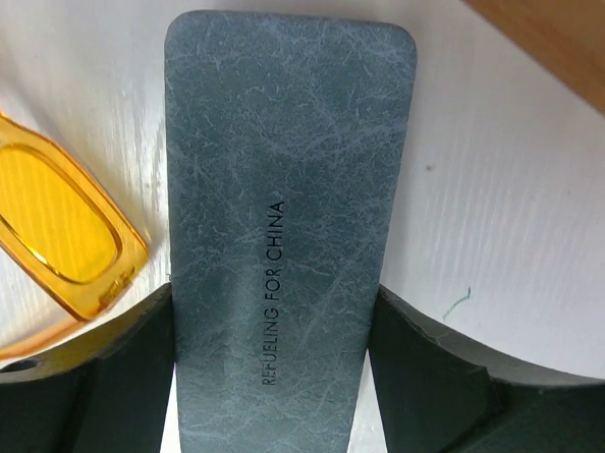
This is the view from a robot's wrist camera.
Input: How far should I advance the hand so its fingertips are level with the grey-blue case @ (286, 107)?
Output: Roughly 1.1 cm.
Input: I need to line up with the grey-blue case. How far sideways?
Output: It comes to 0.4 cm to the right.
